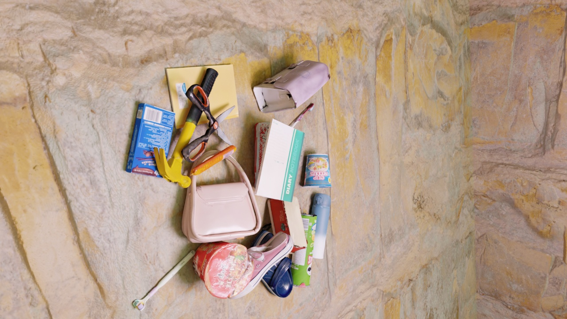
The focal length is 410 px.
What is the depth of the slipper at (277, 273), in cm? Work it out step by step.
Opposite edges: (264, 225), (283, 297)
Physical size parallel to the image plane: about 22.5 cm
Apparent size = sqrt((283 - 264)^2 + (297 - 225)^2) = 74 px
Depth = focal length * physical size / apparent size = 410 * 22.5 / 74 = 124.7 cm
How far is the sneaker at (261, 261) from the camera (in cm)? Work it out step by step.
Opposite edges: (290, 237), (230, 298)
Physical size parallel to the image plane: about 23.5 cm
Apparent size = sqrt((290 - 230)^2 + (298 - 237)^2) = 86 px
Depth = focal length * physical size / apparent size = 410 * 23.5 / 86 = 112.0 cm
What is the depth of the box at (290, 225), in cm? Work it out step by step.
Opposite edges: (282, 201), (292, 252)
Physical size parallel to the image plane: about 15.6 cm
Apparent size = sqrt((292 - 282)^2 + (252 - 201)^2) = 52 px
Depth = focal length * physical size / apparent size = 410 * 15.6 / 52 = 123.0 cm
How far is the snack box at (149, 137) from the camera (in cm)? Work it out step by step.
Opposite edges: (157, 107), (144, 175)
Physical size parallel to the image plane: about 15.8 cm
Apparent size = sqrt((157 - 144)^2 + (175 - 107)^2) = 69 px
Depth = focal length * physical size / apparent size = 410 * 15.8 / 69 = 93.9 cm
